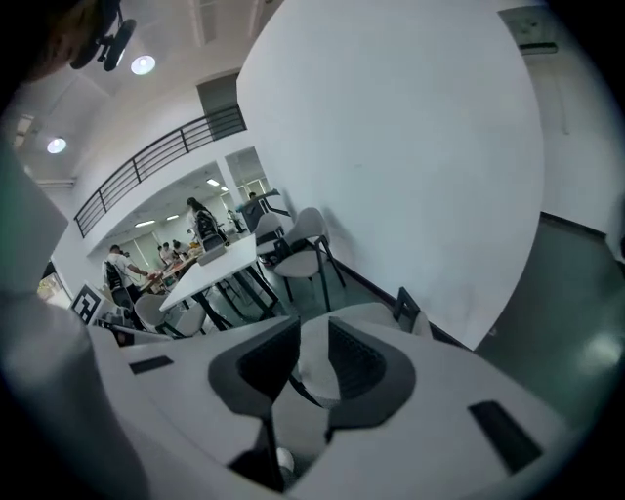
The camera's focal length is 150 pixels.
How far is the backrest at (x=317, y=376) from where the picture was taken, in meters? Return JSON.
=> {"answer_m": 0.43}
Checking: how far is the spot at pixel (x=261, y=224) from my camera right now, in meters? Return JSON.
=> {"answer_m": 2.02}
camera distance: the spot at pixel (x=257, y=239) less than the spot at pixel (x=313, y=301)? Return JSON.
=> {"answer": false}
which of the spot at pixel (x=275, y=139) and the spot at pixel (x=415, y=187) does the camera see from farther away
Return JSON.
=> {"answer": "spot at pixel (x=275, y=139)"}
